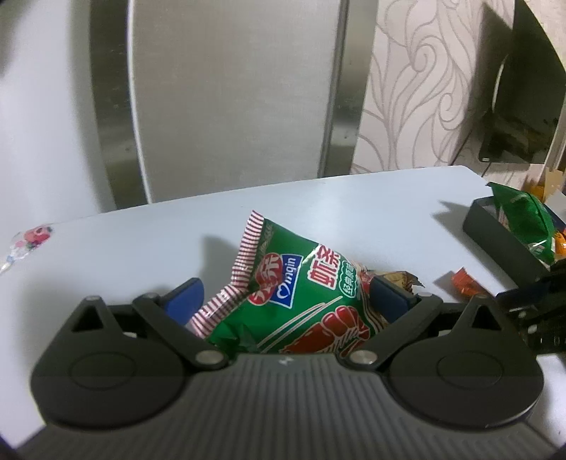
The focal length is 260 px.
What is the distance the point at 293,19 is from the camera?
0.27 meters

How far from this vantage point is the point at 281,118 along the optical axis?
0.35m

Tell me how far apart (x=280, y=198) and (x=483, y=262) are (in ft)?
0.81

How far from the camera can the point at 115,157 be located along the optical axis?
0.29m

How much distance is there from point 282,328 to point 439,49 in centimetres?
61.4

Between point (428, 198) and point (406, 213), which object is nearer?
point (406, 213)

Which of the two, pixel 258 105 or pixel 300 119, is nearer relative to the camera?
pixel 258 105

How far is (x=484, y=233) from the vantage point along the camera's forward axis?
0.24m

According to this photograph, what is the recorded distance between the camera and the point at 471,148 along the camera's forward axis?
2.108ft

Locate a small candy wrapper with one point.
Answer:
[32, 237]

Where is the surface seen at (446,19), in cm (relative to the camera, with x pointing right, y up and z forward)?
(34.8, 43.2, 36.7)

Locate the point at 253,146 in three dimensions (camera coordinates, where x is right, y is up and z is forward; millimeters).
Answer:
(-47, 103, 364)

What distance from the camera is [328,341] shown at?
10.2cm

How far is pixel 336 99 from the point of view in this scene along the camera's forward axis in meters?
0.35

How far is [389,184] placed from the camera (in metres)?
0.35

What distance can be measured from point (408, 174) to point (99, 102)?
0.46 metres

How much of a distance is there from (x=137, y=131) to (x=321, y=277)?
0.993 feet
